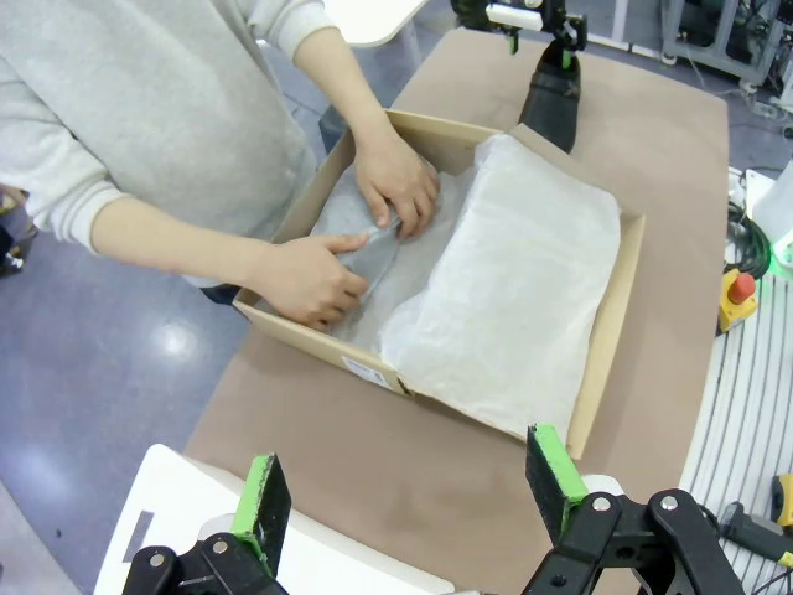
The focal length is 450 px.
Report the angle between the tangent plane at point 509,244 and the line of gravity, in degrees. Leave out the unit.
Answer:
57
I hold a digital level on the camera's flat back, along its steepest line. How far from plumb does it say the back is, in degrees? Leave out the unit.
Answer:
63
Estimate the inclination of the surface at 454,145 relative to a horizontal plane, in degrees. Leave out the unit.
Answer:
89
